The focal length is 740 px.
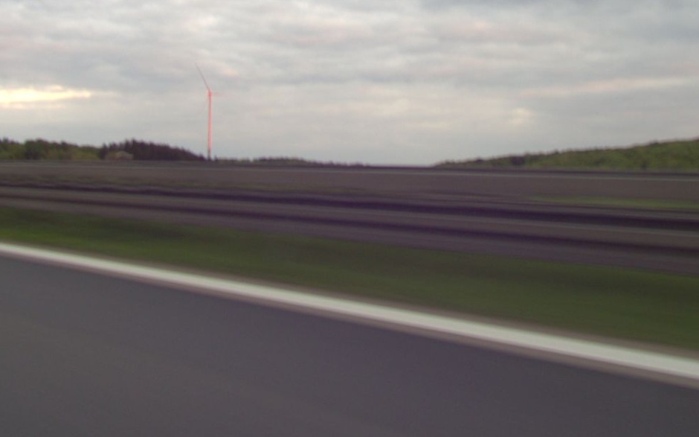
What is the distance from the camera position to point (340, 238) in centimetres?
781

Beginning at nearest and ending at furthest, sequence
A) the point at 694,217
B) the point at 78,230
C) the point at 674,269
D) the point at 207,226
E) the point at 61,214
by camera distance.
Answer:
1. the point at 674,269
2. the point at 694,217
3. the point at 207,226
4. the point at 61,214
5. the point at 78,230

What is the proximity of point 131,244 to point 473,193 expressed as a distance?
216 inches

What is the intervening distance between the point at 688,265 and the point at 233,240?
21.3ft

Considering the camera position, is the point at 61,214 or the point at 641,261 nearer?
the point at 641,261

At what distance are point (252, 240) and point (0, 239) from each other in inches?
193

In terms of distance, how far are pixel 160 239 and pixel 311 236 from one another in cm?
345

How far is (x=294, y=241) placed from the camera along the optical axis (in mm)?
8951

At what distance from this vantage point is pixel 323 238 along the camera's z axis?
26.3 ft

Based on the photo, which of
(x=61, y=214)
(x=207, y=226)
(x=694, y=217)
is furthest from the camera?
(x=61, y=214)

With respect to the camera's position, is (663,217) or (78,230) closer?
(663,217)

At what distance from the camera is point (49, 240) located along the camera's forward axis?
11392mm

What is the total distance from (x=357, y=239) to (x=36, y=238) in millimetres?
6082

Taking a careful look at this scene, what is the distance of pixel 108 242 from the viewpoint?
10.8 m

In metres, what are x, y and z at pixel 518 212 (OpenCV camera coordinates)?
(1.99, -0.08, 8.79)

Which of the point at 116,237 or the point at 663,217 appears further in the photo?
the point at 116,237

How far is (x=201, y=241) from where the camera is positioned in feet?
33.3

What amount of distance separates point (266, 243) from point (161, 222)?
1440 mm

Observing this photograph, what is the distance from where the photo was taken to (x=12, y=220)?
13.0m

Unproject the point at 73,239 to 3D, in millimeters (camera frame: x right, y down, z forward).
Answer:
(-4212, 301, 11378)

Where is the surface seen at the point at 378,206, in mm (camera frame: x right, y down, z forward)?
(384, -170, 10152)

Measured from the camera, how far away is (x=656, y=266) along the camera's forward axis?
575 cm

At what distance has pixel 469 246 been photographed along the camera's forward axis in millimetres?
6787
